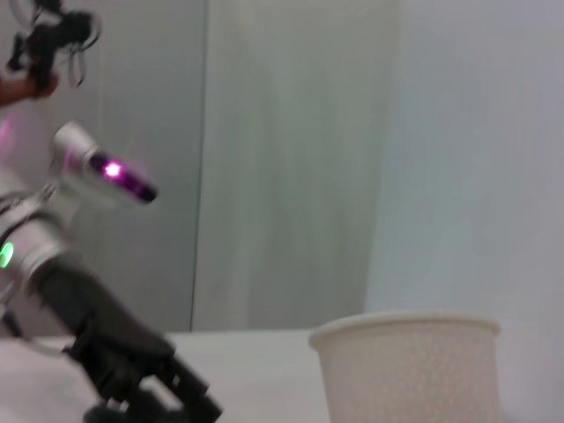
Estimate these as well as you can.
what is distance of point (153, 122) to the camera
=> I'd estimate 1.76 m.
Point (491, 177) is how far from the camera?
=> That's 0.62 m.
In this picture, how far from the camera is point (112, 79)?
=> The camera is 1.69 m from point (112, 79).
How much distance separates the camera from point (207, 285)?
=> I'd estimate 1.84 m.
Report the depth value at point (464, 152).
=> It's about 0.66 m away.
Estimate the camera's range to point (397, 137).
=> Point (397, 137) sits about 0.79 m away.
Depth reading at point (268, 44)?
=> 1.50 m from the camera.
